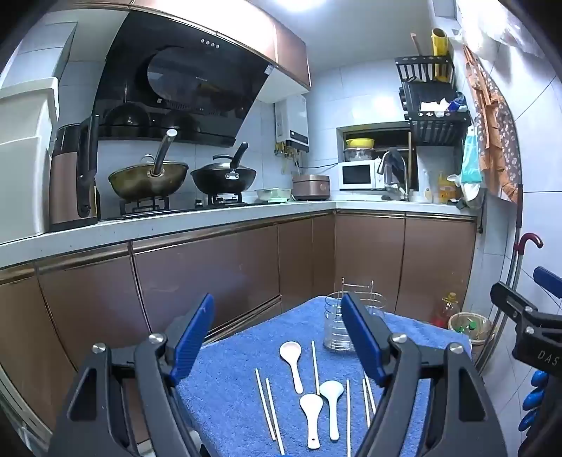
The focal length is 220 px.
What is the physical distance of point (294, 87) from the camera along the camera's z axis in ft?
4.208

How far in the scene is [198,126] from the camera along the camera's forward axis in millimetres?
1029

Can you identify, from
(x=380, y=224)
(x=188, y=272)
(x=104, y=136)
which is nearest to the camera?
(x=188, y=272)

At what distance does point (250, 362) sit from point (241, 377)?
0.052m

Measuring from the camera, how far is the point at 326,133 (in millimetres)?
1830

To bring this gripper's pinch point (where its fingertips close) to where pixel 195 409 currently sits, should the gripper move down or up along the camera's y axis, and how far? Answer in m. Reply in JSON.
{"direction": "down", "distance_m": 0.290}

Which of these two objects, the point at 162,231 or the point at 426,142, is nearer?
the point at 162,231

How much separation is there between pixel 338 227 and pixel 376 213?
26.9 centimetres

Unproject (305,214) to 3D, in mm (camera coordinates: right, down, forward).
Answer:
(131, -107, 1044)

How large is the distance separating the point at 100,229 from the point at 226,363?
0.420 meters

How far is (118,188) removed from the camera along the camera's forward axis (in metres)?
0.594

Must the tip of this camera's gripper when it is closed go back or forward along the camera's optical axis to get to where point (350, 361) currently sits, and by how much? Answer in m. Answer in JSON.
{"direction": "forward", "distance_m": 0.297}

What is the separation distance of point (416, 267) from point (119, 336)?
1385mm

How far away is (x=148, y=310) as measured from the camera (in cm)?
46.4

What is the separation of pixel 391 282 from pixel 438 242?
387 mm

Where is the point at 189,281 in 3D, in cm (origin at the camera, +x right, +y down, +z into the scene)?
(-25.2, 12.8, 56.7)

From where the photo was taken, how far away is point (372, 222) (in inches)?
47.57

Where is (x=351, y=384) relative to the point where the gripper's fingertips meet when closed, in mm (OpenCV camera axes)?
(155, 275, 226)

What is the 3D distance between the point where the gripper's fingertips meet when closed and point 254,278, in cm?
67.7

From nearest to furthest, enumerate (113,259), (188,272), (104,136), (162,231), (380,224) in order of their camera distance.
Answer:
(113,259) → (162,231) → (188,272) → (104,136) → (380,224)

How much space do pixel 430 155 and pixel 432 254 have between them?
2.859ft

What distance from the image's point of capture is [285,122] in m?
1.602

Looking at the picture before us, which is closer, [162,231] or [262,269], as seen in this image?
[162,231]

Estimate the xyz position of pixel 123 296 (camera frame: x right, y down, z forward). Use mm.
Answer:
(-374, 145, 409)

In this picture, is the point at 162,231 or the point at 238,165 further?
the point at 238,165

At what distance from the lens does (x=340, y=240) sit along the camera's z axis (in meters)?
1.353

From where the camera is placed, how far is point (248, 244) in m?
0.750
